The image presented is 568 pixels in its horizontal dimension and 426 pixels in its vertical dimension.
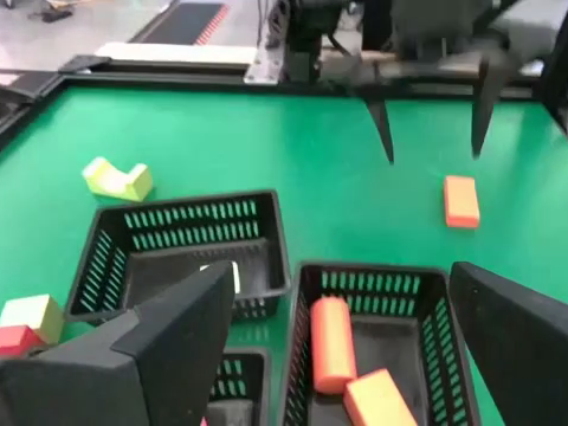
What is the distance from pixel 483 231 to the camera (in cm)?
36.6

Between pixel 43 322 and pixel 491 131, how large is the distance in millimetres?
525

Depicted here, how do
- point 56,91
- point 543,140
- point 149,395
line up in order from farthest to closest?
point 56,91 → point 543,140 → point 149,395

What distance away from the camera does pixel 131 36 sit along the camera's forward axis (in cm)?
294.3

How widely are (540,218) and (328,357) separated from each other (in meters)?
0.275

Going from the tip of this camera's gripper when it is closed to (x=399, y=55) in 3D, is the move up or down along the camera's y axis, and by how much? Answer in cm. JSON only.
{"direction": "up", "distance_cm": 15.5}

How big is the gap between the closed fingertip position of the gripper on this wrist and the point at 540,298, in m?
0.049

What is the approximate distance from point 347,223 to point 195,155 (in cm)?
20.8

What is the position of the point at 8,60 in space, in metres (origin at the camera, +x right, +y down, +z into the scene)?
(-1.850, -1.025, 2.685)

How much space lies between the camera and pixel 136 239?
354mm

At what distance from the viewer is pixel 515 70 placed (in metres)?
0.294

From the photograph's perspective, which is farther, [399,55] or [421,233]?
[421,233]

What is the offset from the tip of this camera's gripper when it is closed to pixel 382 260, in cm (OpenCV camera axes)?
(7.4, 2.4, 23.9)

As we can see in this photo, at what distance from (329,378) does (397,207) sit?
205 mm

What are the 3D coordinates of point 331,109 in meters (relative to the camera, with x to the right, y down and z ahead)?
(0.068, -0.146, 0.540)

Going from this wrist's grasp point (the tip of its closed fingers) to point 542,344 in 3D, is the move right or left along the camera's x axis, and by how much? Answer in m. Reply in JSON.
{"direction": "right", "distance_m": 0.031}

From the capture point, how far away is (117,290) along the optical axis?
327mm

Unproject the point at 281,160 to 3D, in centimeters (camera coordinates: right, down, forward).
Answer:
(-0.3, -6.3, 45.9)

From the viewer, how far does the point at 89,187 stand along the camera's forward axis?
0.439 meters

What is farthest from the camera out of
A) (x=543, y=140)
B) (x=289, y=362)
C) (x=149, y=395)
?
(x=543, y=140)

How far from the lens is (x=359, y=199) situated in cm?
40.6

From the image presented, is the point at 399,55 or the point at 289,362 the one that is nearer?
the point at 289,362

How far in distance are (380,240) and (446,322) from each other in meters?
0.121

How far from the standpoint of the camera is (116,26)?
308.5cm

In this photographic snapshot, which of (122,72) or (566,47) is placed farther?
(122,72)

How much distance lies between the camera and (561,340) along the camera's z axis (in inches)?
2.46

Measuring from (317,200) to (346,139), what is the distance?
121mm
